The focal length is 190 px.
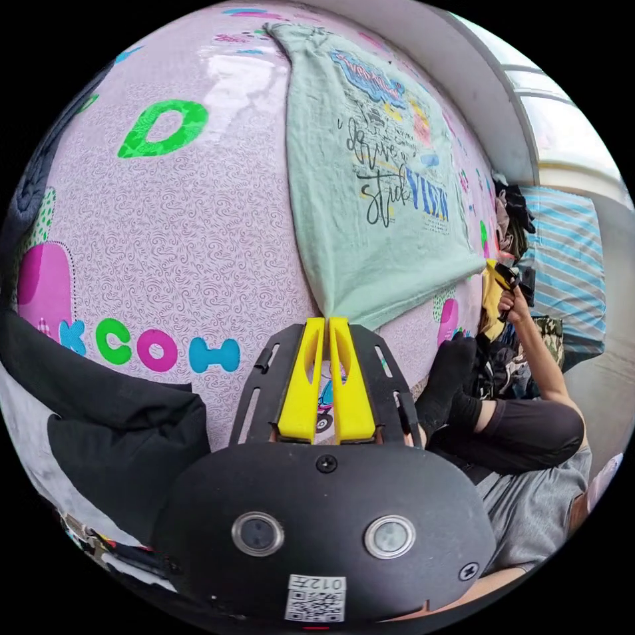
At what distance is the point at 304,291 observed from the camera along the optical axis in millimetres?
207

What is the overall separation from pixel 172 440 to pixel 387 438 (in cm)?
14.7

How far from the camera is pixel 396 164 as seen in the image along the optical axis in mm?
244

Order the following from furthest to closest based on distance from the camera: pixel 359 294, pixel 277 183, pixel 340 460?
pixel 359 294, pixel 277 183, pixel 340 460

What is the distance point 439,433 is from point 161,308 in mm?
618

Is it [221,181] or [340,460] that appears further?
[221,181]

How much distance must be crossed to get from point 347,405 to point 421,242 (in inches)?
13.55

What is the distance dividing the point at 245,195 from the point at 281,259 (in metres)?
0.08

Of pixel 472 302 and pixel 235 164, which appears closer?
pixel 235 164

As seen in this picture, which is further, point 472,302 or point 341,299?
point 472,302

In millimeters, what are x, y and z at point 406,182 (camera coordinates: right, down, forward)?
(156, -241, 260)

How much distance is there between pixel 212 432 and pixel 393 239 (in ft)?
1.18

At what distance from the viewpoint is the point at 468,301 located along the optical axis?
492 millimetres

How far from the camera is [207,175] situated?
0.432ft

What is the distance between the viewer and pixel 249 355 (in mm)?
186

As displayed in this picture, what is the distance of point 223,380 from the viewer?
0.575ft

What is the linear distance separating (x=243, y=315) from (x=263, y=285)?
37mm

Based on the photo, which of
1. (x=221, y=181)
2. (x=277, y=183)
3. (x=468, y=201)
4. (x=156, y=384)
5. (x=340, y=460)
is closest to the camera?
(x=340, y=460)

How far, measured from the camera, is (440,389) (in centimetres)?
34.7

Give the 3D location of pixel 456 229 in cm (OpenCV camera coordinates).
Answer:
(36.6, -23.4, 38.4)

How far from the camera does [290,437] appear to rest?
0.199 ft

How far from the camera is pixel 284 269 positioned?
0.19 m

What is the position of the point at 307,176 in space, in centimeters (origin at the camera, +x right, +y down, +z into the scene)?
(-1.2, -15.8, 17.6)
